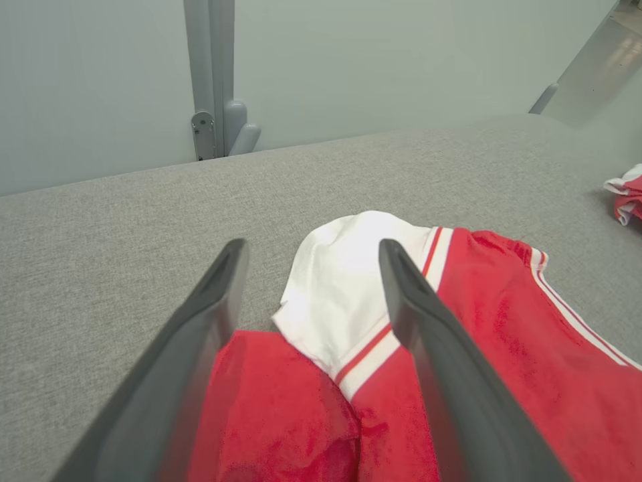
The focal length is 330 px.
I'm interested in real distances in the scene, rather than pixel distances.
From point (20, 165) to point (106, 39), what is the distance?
0.705 ft

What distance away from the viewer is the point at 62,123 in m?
0.407

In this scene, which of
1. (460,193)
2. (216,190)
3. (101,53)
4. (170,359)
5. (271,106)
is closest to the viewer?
(170,359)

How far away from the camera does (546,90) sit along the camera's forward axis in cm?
88.8

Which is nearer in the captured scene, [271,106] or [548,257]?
[548,257]

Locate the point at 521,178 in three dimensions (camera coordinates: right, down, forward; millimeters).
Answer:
(201, -63, 334)

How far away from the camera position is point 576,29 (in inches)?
29.49

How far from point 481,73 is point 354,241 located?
720 mm

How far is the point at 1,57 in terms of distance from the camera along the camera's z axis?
1.067ft

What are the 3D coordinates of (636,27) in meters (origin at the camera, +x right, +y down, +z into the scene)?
(2.788, -1.883, 2.767)

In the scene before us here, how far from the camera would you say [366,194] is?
0.260 meters

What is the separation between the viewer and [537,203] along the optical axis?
1.027 feet

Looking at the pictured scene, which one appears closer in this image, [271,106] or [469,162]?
[469,162]

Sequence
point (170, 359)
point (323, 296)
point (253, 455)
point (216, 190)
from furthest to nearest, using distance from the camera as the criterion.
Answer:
point (216, 190)
point (323, 296)
point (253, 455)
point (170, 359)

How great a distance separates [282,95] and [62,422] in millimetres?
535

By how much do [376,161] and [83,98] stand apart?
0.390 metres

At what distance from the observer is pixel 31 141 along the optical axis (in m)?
0.403

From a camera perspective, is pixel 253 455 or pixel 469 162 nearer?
pixel 253 455

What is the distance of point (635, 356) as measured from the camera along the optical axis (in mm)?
226

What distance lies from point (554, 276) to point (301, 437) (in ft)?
0.730

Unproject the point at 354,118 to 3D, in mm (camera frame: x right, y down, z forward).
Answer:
(68, -249, 665)

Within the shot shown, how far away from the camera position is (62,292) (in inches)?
6.58

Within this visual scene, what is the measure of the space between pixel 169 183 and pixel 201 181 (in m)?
0.023
